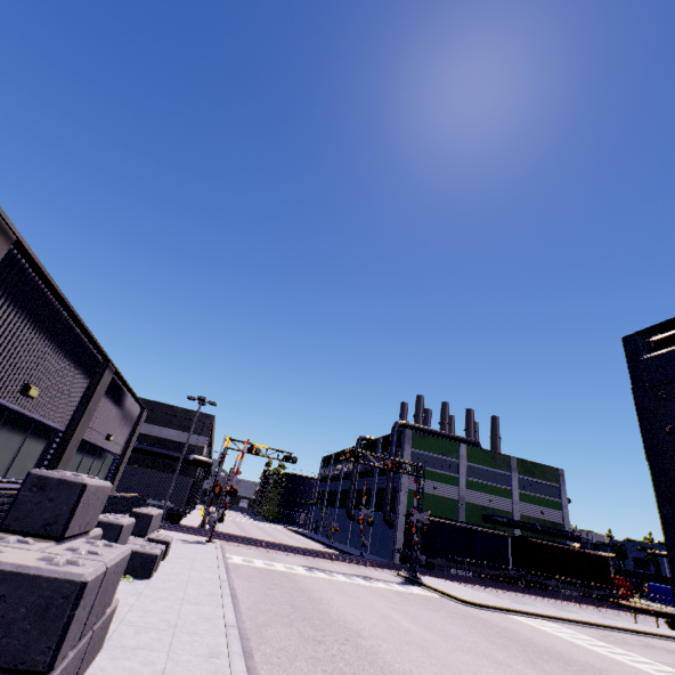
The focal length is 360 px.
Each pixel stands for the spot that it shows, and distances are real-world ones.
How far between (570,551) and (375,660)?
48.2m

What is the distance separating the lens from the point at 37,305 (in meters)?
8.07

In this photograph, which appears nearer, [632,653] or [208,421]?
[632,653]

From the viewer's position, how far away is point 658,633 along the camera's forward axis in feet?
86.7

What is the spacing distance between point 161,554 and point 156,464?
87.0 feet

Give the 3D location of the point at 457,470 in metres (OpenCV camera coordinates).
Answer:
(15.63, 17.25, 47.97)

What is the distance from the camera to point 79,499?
649 cm

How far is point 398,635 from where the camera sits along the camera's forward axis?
1353 centimetres

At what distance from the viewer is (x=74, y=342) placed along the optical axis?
10.3 m

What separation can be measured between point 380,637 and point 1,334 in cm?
1430

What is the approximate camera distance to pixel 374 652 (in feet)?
36.6

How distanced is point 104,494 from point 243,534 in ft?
134

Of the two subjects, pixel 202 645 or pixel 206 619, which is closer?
pixel 202 645

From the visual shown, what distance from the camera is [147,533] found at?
16387mm

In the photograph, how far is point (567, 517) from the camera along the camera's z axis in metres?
50.0

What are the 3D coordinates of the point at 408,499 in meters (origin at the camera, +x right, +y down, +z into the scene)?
(8.58, 19.52, 44.46)

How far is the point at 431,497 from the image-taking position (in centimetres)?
4545

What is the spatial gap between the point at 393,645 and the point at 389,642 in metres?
0.31

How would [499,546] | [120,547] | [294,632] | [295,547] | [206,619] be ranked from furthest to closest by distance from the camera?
[499,546]
[295,547]
[294,632]
[206,619]
[120,547]

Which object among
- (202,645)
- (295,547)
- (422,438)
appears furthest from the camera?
(422,438)

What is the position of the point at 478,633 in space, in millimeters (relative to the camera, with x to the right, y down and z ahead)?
(6209, 13036, 16486)

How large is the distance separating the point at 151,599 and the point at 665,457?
45.4 ft

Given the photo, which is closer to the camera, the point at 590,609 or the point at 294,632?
the point at 294,632
